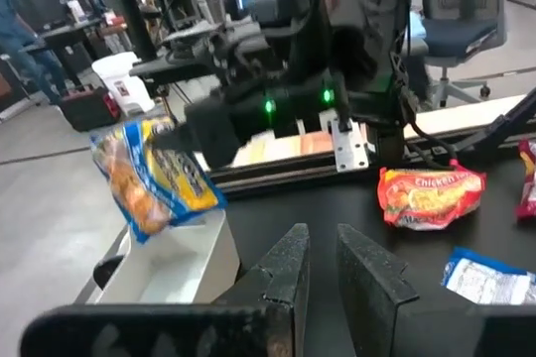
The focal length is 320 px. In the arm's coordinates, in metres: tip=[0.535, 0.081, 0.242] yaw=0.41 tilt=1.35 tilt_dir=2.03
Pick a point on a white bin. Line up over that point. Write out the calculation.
White bin: at (176, 268)
Where the gripper would land: below the picture
Gap right in the picture ≈ -0.226 m
Gap up in the picture ≈ 0.223 m
Picture right, in the arm's axes = (cos(yaw), sin(yaw)) = (cos(0.41), sin(0.41)) = (0.917, 0.399)
Picture up, in the arm's axes = (-sin(yaw), cos(yaw)) = (-0.399, 0.917)
Move = gap right × picture right + gap up × picture up = -0.226 × (0.917, 0.399) + 0.223 × (-0.399, 0.917) = (-0.296, 0.114) m
New position = tip + move = (0.535, 0.081) + (-0.296, 0.114) = (0.239, 0.195) m
Distance to move = √((-0.296)² + 0.114²) = 0.317 m
Lined up before moving (within 0.02 m)? 0.317 ≥ 0.02, so no
